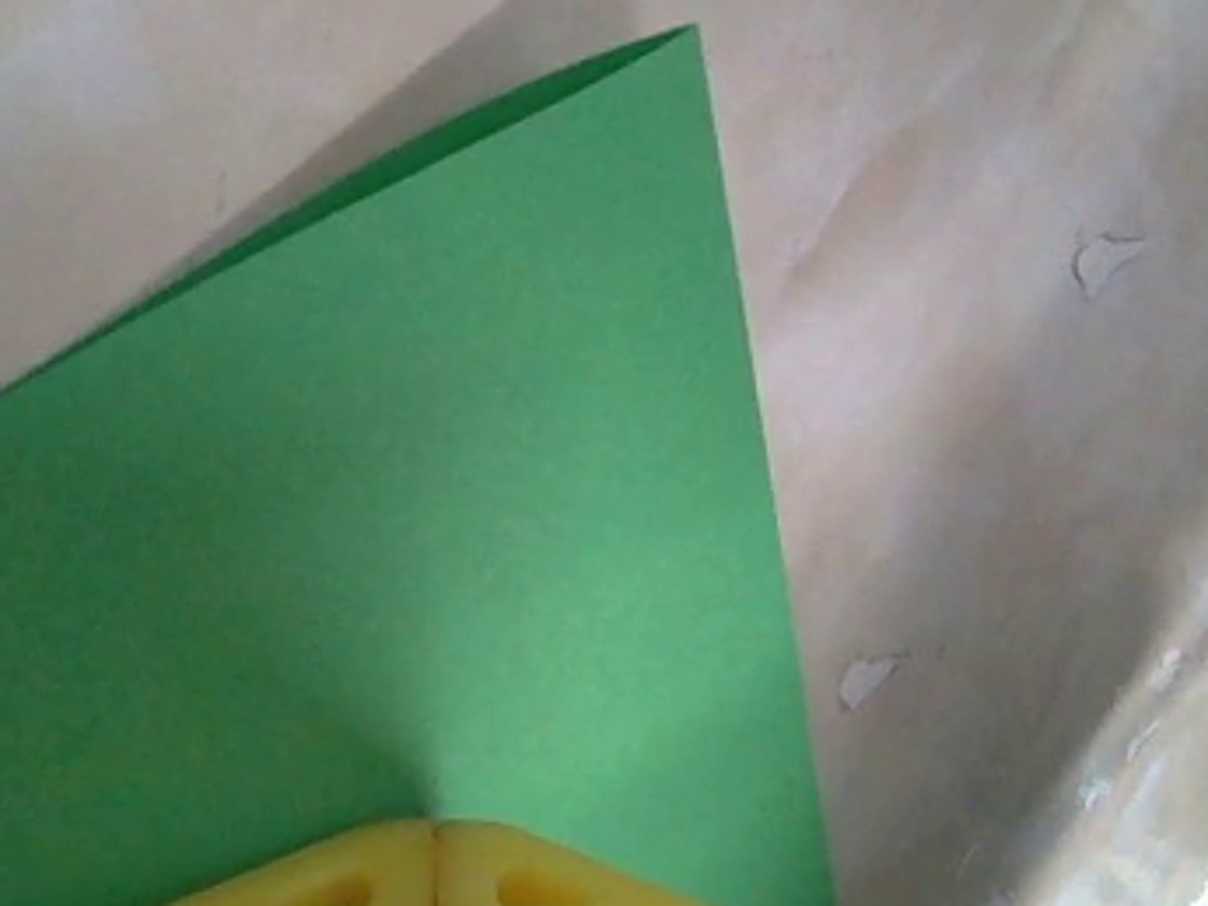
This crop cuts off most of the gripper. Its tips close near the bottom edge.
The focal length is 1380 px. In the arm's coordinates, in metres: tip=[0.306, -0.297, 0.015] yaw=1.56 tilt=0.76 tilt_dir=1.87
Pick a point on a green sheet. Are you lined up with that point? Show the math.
Green sheet: at (386, 526)
Where the gripper would land if it went straight down: (417, 881)
Offset right in the picture ≈ -0.005 m
Offset up in the picture ≈ 0.028 m
Picture right, in the arm's axes = (cos(yaw), sin(yaw)) = (cos(1.56), sin(1.56)) = (0.011, 1.000)
Picture up, in the arm's axes = (-sin(yaw), cos(yaw)) = (-1.000, 0.011)
Move = offset right × picture right + offset up × picture up = -0.005 × (0.011, 1.000) + 0.028 × (-1.000, 0.011) = (-0.028, -0.005) m
Goal = tip + move = (0.306, -0.297) + (-0.028, -0.005) = (0.278, -0.302) m
Length of the move = √((-0.028)² + (-0.005)²) = 0.028 m
Lined up (within 0.02 m)? 0.028 ≥ 0.02, so no
